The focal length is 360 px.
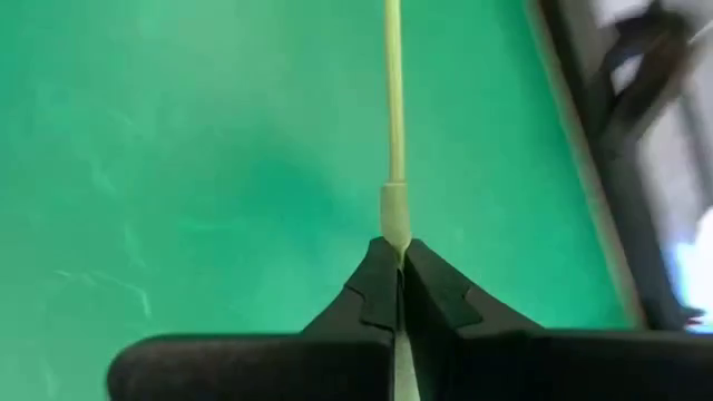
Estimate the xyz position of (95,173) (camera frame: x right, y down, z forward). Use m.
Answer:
(-0.111, -0.011, 0.154)

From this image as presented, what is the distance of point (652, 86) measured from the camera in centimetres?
19.3

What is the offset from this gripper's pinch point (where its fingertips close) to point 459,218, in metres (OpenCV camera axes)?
(0.048, -0.007, 0.094)

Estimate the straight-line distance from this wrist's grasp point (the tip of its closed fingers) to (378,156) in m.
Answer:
0.087

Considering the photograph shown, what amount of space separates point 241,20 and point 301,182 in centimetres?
7.8

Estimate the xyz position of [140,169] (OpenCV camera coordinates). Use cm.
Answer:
(-9.4, -1.2, 15.8)

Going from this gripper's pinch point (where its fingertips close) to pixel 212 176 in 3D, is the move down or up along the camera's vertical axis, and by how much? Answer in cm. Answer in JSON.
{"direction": "up", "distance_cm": 2.8}

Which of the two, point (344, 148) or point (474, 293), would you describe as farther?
point (344, 148)

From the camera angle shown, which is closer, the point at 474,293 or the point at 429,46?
the point at 474,293

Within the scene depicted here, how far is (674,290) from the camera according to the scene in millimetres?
234

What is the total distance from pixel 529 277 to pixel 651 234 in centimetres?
8.4

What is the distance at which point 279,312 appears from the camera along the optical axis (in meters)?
0.182

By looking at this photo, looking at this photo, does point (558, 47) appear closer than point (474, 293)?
No

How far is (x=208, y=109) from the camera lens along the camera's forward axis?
0.163m

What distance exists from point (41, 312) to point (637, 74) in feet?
1.051

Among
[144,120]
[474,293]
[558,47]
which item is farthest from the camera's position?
[558,47]

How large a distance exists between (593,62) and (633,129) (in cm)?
4.3

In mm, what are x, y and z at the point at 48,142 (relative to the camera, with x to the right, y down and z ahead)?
(-127, -23, 148)

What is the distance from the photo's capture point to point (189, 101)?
0.525 ft

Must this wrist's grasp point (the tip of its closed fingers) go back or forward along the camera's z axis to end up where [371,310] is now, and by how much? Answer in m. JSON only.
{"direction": "back", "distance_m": 0.045}

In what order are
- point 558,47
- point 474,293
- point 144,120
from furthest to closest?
1. point 558,47
2. point 144,120
3. point 474,293

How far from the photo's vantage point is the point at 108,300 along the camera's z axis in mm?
163

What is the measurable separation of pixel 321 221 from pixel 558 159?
14.7 cm

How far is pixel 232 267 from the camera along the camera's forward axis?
6.81 inches

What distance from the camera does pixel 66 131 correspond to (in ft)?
0.490

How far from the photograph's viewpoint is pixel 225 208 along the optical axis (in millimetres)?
169

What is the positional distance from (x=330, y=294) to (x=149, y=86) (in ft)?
0.423
